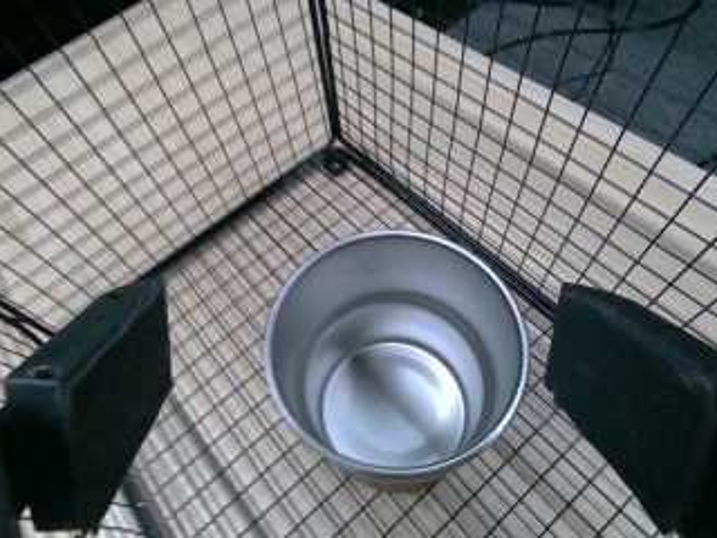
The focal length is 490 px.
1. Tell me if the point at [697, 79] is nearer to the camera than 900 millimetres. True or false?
false
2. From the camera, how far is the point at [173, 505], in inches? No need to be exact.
8 inches
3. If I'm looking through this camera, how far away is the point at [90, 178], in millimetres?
315 millimetres
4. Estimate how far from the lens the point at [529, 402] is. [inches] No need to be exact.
9 inches
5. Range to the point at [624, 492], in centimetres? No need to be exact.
20 centimetres
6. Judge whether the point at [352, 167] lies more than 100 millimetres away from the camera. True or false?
true
